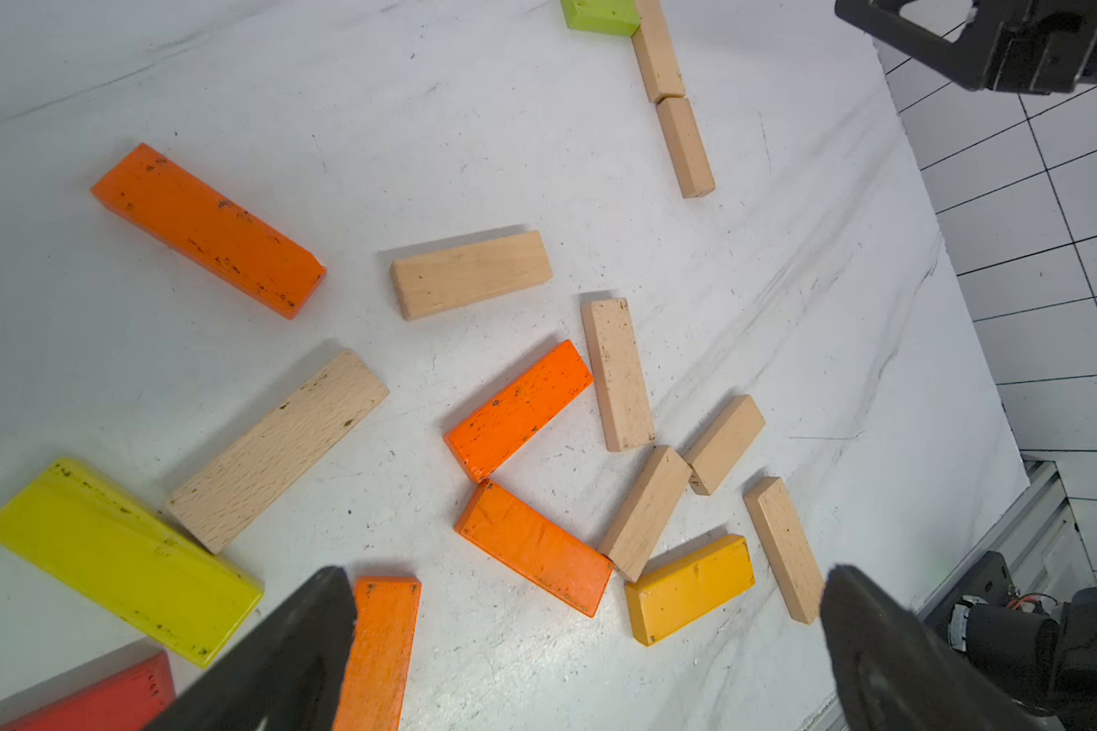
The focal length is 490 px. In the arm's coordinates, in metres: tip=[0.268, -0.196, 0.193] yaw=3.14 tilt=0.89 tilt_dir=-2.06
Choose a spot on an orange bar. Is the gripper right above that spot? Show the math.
Orange bar: at (520, 410)
Spot straight below the gripper: (393, 513)
Error right in the picture ≈ 0.060 m
Error up in the picture ≈ 0.049 m
Picture right, in the arm's axes = (cos(yaw), sin(yaw)) = (cos(3.14), sin(3.14)) = (-1.000, 0.002)
Picture up, in the arm's axes = (-sin(yaw), cos(yaw)) = (-0.002, -1.000)
Move = error right * picture right + error up * picture up = 0.060 * (-1.000, 0.002) + 0.049 * (-0.002, -1.000) = (-0.060, -0.049) m
Goal = tip + move = (0.268, -0.196) + (-0.060, -0.049) = (0.208, -0.245) m
Distance to move = sqrt((-0.060)^2 + (-0.049)^2) = 0.077 m
Lined up (within 0.02 m)? 0.077 >= 0.02, so no
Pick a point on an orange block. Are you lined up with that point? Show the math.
Orange block: at (152, 192)
Spot straight below the gripper: (393, 513)
Error right in the picture ≈ -0.116 m
Error up in the picture ≈ 0.129 m
Picture right, in the arm's axes = (cos(yaw), sin(yaw)) = (cos(3.14), sin(3.14)) = (-1.000, 0.002)
Picture up, in the arm's axes = (-sin(yaw), cos(yaw)) = (-0.002, -1.000)
Move = error right * picture right + error up * picture up = -0.116 * (-1.000, 0.002) + 0.129 * (-0.002, -1.000) = (0.116, -0.129) m
Goal = tip + move = (0.268, -0.196) + (0.116, -0.129) = (0.384, -0.325) m
Distance to move = sqrt(0.116^2 + (-0.129)^2) = 0.173 m
Lined up (within 0.02 m)? 0.173 >= 0.02, so no
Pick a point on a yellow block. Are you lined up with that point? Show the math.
Yellow block: at (75, 524)
Spot straight below the gripper: (393, 513)
Error right in the picture ≈ -0.115 m
Error up in the picture ≈ 0.002 m
Picture right, in the arm's axes = (cos(yaw), sin(yaw)) = (cos(3.14), sin(3.14)) = (-1.000, 0.002)
Picture up, in the arm's axes = (-sin(yaw), cos(yaw)) = (-0.002, -1.000)
Move = error right * picture right + error up * picture up = -0.115 * (-1.000, 0.002) + 0.002 * (-0.002, -1.000) = (0.115, -0.002) m
Goal = tip + move = (0.268, -0.196) + (0.115, -0.002) = (0.383, -0.198) m
Distance to move = sqrt(0.115^2 + (-0.002)^2) = 0.115 m
Lined up (within 0.02 m)? 0.115 >= 0.02, so no
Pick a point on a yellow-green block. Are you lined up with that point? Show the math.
Yellow-green block: at (598, 7)
Spot straight below the gripper: (393, 513)
Error right in the picture ≈ 0.110 m
Error up in the picture ≈ 0.328 m
Picture right, in the arm's axes = (cos(yaw), sin(yaw)) = (cos(3.14), sin(3.14)) = (-1.000, 0.002)
Picture up, in the arm's axes = (-sin(yaw), cos(yaw)) = (-0.002, -1.000)
Move = error right * picture right + error up * picture up = 0.110 * (-1.000, 0.002) + 0.328 * (-0.002, -1.000) = (-0.111, -0.328) m
Goal = tip + move = (0.268, -0.196) + (-0.111, -0.328) = (0.157, -0.524) m
Distance to move = sqrt((-0.111)^2 + (-0.328)^2) = 0.346 m
Lined up (within 0.02 m)? 0.346 >= 0.02, so no
